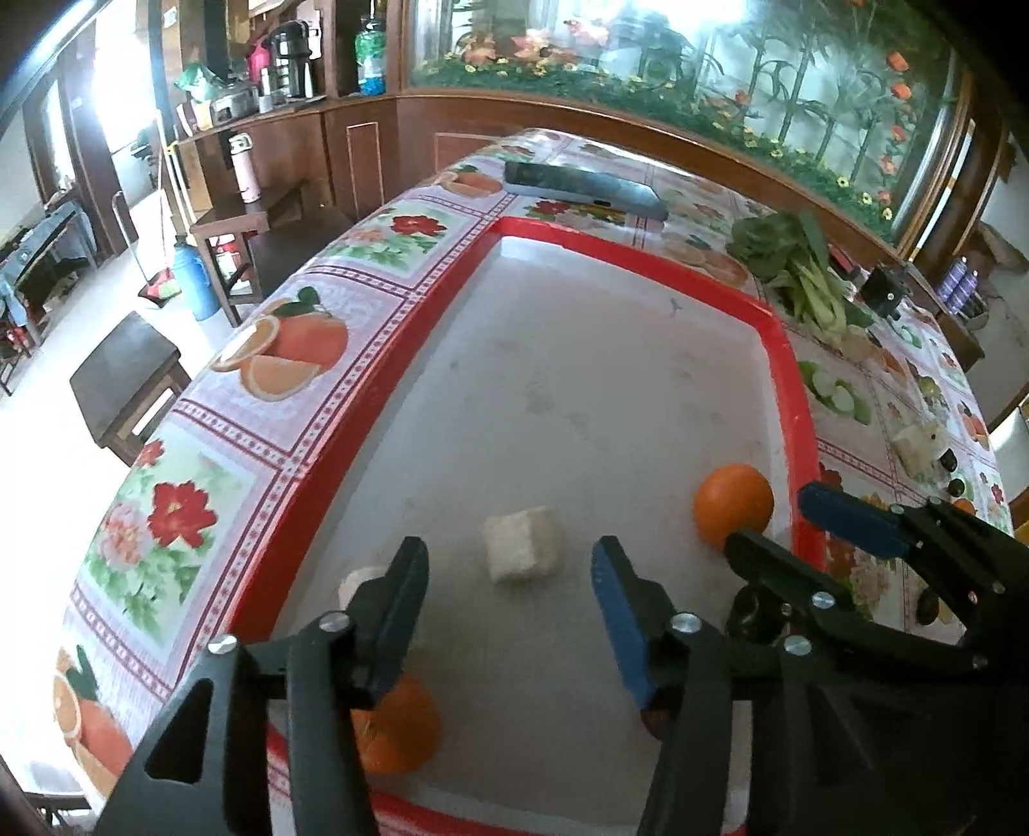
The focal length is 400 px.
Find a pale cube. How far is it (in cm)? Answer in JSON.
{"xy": [521, 543], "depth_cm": 12.8}
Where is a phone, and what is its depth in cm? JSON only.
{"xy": [578, 186], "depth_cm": 32.3}
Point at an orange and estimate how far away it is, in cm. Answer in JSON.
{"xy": [732, 505], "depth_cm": 13.8}
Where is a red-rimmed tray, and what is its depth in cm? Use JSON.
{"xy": [800, 418], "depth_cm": 16.9}
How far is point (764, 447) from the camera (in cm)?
18.6
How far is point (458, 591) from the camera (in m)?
0.136
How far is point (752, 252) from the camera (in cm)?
29.4
